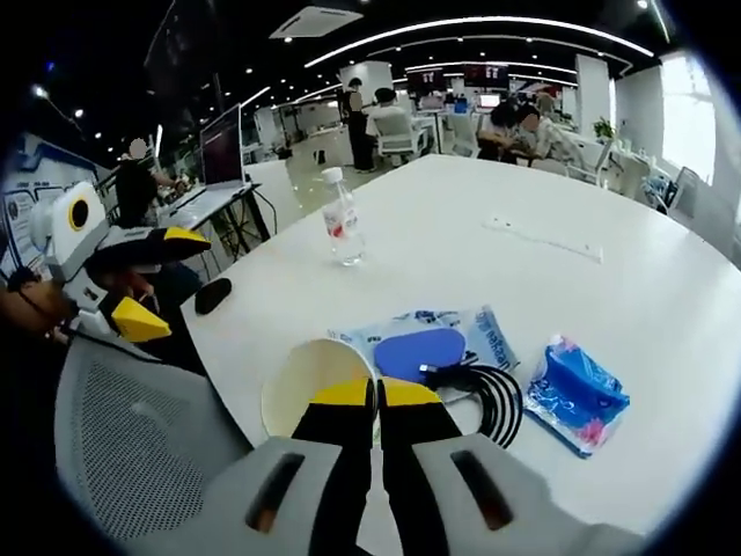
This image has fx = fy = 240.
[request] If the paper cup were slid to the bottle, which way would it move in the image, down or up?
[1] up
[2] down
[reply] 1
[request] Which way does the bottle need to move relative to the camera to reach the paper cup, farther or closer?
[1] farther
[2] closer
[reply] 2
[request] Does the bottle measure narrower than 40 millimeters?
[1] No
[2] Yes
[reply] 1
